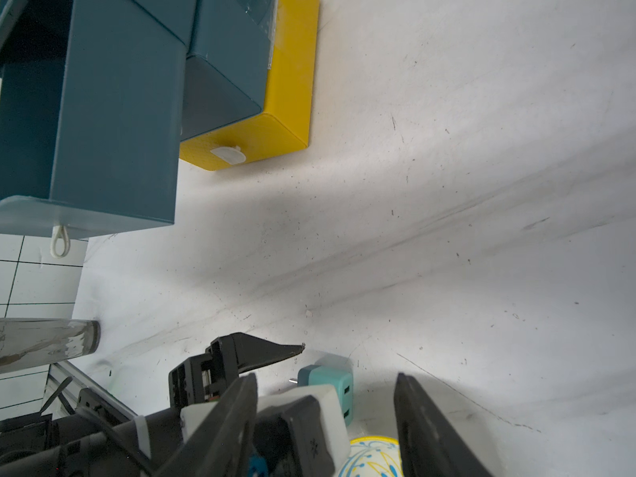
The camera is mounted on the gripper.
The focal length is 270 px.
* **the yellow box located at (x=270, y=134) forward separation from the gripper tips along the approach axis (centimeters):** 24.3
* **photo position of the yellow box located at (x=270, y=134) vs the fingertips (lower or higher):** higher
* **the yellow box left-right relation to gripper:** left
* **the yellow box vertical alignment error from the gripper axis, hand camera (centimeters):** up 5.2
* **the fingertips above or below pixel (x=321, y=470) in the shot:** above
